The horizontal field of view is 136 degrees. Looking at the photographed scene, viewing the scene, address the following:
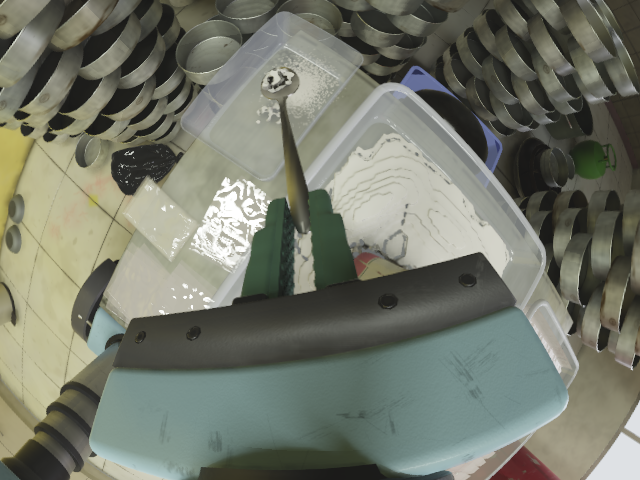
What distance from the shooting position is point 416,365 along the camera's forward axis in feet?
0.15

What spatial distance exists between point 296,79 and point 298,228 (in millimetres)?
128

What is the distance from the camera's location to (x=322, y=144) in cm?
29.2

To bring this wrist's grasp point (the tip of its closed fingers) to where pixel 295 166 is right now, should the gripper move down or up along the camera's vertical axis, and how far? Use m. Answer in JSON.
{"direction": "up", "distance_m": 0.026}

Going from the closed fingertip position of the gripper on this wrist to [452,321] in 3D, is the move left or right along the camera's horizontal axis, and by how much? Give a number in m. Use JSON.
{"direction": "right", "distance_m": 0.039}

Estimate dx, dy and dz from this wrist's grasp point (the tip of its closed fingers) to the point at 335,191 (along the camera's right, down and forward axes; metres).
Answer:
(0.028, -0.036, 0.141)

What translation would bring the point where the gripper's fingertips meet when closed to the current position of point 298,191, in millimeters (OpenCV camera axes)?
(-2, -10, 1)

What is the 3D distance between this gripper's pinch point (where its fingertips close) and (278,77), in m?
0.12

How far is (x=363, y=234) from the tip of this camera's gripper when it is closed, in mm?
157

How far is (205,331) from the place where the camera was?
0.207 ft

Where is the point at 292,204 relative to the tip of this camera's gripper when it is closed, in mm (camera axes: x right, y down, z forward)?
(-5, -3, 0)

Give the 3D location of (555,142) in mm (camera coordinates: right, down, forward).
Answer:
(1482, -614, 1155)

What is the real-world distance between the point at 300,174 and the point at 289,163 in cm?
1.0

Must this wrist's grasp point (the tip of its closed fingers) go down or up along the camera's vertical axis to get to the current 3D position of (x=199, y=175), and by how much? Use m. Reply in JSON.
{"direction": "up", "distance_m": 0.055}

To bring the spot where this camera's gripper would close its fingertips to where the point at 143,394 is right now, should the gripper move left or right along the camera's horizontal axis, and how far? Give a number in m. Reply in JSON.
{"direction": "left", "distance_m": 0.032}

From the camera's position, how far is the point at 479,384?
0.124ft

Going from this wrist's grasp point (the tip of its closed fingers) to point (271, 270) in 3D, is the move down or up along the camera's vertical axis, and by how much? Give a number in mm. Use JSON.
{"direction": "down", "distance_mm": 29}

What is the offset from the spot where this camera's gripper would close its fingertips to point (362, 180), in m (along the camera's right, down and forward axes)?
(0.058, -0.049, 0.142)

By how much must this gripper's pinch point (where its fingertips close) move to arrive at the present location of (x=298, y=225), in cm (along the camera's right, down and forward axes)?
(-0.1, 0.9, -0.2)
